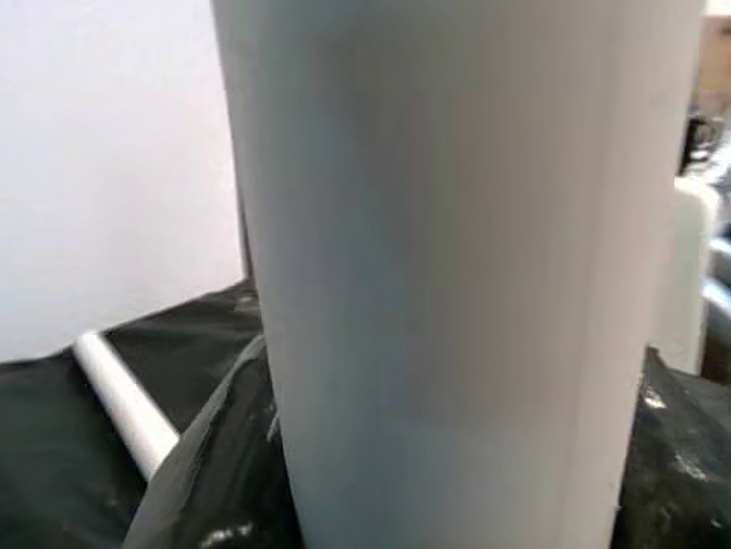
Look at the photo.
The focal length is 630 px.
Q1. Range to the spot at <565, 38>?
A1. 4.4 cm.

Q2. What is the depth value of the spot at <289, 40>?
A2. 4.9 cm.

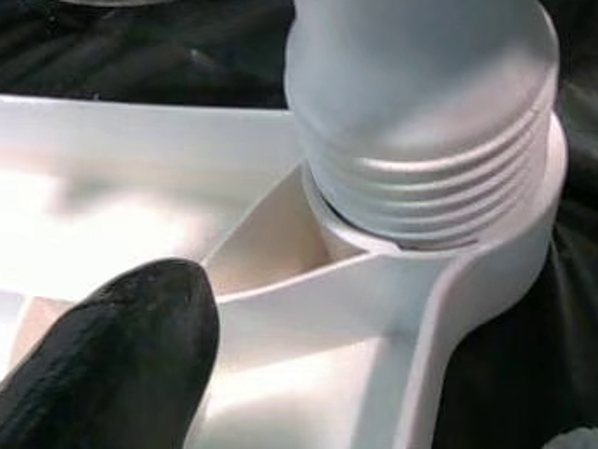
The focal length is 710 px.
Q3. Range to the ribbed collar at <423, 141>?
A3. 10.5 cm.

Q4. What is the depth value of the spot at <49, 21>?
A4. 23.7 cm.

